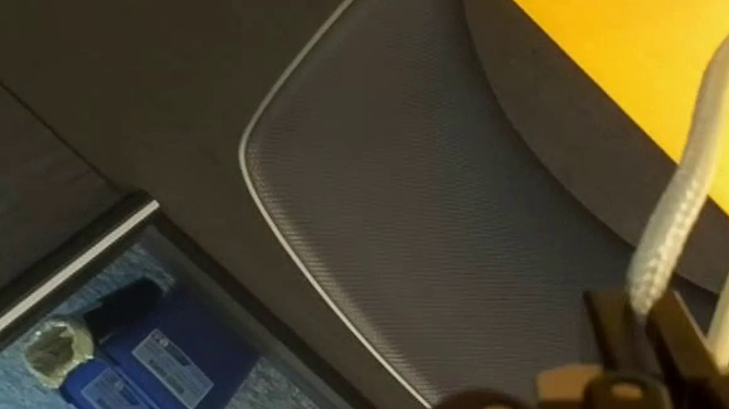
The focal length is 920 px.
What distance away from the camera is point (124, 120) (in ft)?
7.706

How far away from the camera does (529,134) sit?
829 mm

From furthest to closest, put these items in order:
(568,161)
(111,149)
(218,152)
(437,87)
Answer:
(111,149) → (218,152) → (568,161) → (437,87)

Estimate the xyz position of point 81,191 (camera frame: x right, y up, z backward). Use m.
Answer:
(-0.702, 0.030, -2.412)

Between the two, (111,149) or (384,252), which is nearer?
(384,252)

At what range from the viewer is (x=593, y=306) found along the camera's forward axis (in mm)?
155

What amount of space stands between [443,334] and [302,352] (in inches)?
71.47

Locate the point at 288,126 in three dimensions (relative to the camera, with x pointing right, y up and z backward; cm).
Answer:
(-4.8, 5.1, -61.6)

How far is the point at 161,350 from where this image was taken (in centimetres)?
235.6

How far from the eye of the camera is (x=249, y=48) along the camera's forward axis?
2065mm

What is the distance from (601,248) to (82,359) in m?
1.724

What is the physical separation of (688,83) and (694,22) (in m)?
0.047

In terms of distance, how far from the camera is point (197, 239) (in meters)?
2.453

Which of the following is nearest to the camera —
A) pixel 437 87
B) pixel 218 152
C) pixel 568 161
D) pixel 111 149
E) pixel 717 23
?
pixel 717 23

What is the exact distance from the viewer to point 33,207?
90.98 inches

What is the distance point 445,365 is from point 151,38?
5.489 feet

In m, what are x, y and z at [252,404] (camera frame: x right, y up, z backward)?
(-0.302, -0.549, -2.565)

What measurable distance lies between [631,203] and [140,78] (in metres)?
1.655

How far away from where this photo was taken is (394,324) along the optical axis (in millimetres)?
659

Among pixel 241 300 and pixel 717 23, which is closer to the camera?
pixel 717 23

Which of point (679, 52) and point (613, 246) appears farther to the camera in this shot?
point (613, 246)

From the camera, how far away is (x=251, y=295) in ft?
8.109

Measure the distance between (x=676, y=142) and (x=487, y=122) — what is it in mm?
169
